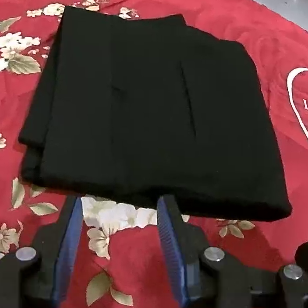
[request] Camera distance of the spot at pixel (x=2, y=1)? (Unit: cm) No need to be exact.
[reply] I'd say 29 cm.
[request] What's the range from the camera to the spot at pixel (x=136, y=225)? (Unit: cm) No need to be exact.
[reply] 19 cm from the camera.
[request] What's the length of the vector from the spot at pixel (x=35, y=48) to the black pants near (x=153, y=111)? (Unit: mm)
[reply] approx 156 mm
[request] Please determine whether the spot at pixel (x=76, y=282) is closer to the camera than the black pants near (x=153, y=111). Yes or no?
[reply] Yes
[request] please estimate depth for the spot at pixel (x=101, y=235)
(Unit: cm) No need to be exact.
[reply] About 18 cm.
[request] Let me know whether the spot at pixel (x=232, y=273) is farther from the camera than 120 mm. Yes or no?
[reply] No
